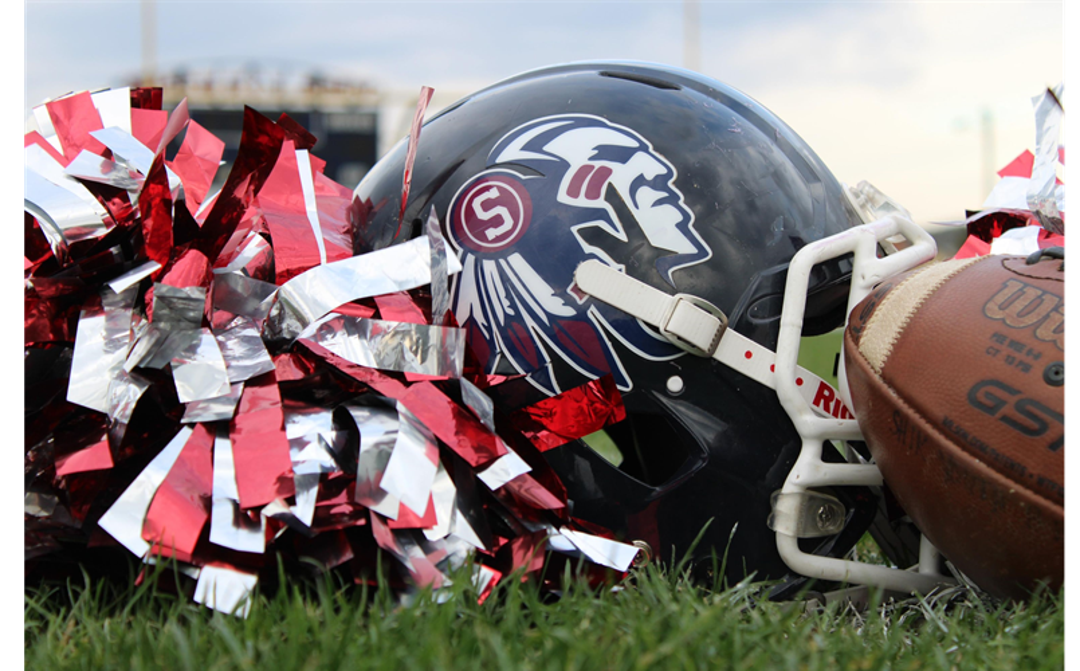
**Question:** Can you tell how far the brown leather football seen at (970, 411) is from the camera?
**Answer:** 66.8 centimetres

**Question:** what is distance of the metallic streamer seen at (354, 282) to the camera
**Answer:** 75.2 centimetres

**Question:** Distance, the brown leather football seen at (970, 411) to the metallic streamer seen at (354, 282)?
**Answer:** 33.0 centimetres

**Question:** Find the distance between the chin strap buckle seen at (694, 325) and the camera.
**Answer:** 74.9 centimetres

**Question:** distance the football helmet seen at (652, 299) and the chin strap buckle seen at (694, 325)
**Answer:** 2.7 centimetres

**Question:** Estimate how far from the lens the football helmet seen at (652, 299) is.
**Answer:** 75.5 centimetres

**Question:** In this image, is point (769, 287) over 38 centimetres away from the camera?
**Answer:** yes

